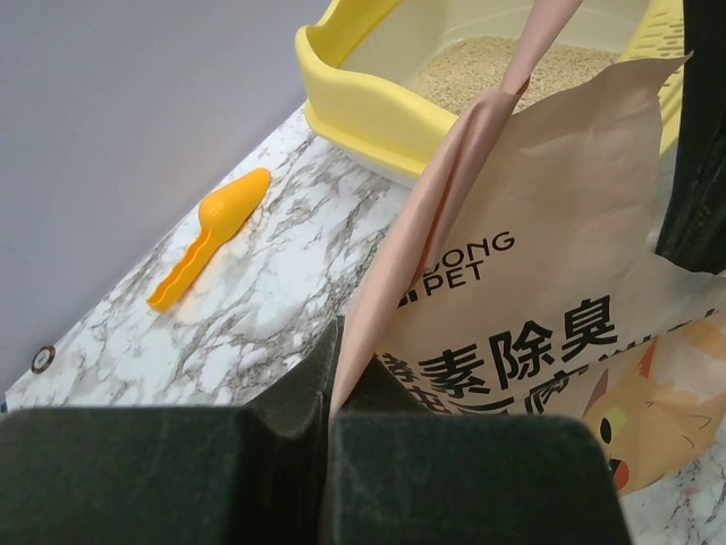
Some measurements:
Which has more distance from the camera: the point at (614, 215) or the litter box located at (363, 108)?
The litter box located at (363, 108)
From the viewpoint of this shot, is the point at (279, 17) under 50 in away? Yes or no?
Yes
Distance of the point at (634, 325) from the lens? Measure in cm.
About 16.6 cm
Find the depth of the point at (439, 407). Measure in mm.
About 157 mm
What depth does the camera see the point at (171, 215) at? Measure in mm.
About 636 mm
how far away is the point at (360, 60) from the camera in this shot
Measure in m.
About 0.525 m
